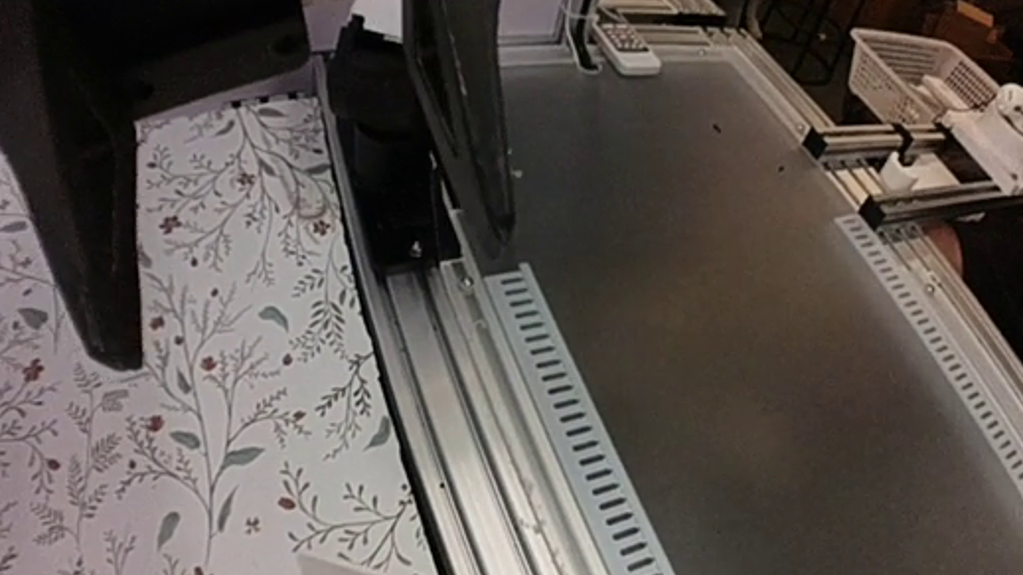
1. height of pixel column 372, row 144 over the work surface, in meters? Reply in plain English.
It's 0.059 m up.
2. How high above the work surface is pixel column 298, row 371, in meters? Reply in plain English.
It's 0.000 m up.
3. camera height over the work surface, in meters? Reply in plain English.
The camera is at 0.395 m.
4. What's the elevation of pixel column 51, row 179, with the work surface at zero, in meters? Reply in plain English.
It's 0.323 m up.
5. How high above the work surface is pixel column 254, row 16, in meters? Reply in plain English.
It's 0.316 m up.
